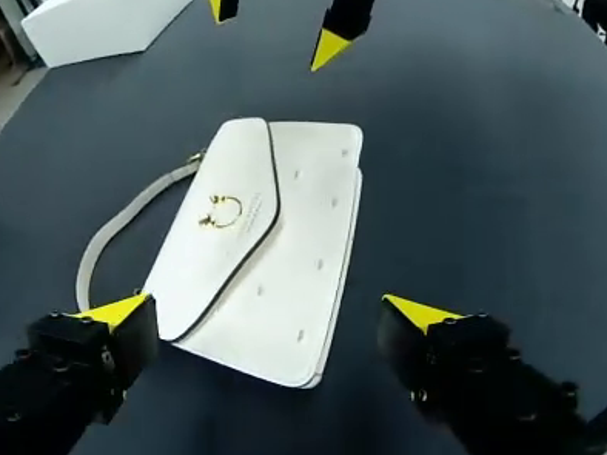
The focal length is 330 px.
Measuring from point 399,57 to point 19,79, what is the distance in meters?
3.869

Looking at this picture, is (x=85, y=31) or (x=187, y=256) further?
(x=85, y=31)

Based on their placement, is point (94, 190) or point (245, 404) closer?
point (245, 404)

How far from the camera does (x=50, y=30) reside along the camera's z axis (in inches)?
16.38

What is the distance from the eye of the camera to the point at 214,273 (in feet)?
0.682

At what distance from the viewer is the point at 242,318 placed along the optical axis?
194 millimetres

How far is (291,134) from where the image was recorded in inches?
10.43

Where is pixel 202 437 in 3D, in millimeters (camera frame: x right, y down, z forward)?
(-70, 163, 204)

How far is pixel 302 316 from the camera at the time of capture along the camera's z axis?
19.3 centimetres

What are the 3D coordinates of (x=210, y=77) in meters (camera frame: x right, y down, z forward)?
(-0.127, -0.206, 0.404)

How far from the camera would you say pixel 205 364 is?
232 millimetres

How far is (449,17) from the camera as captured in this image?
455mm

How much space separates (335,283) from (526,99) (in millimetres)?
382

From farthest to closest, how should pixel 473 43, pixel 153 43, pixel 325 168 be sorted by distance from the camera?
pixel 153 43
pixel 473 43
pixel 325 168

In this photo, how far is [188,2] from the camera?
0.547 m

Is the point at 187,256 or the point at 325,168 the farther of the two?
the point at 325,168

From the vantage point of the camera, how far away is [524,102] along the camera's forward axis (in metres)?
0.345

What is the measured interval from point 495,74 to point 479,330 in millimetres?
444

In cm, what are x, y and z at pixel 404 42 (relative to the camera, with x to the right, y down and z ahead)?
(16.0, -26.9, 41.6)

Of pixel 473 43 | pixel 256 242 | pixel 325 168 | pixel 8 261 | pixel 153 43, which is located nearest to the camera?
pixel 256 242

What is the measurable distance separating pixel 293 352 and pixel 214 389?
90 mm

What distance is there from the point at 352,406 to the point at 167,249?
0.586 ft

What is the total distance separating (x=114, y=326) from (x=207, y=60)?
456 millimetres
